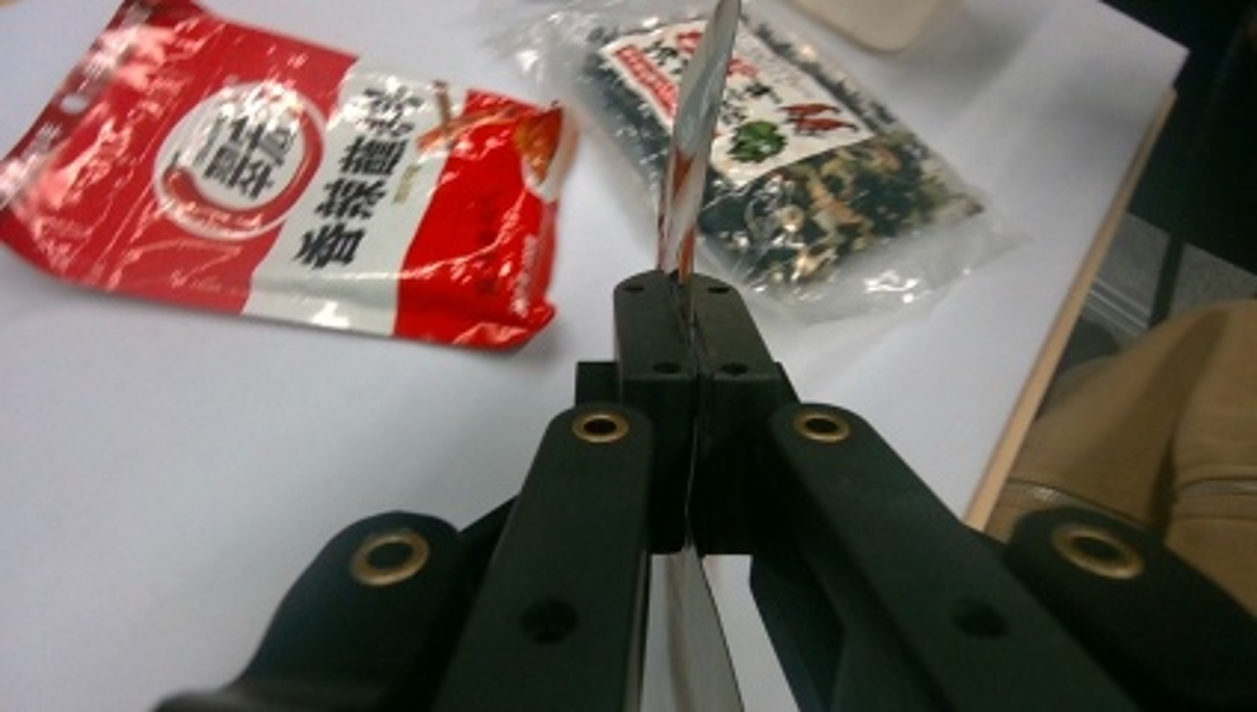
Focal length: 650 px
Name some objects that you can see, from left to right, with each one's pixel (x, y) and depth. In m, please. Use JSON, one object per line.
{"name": "red food packet", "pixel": [197, 158], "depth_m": 0.278}
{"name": "clear plastic food bag", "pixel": [819, 203], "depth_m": 0.302}
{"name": "tan leather bag", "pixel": [1160, 434], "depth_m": 0.286}

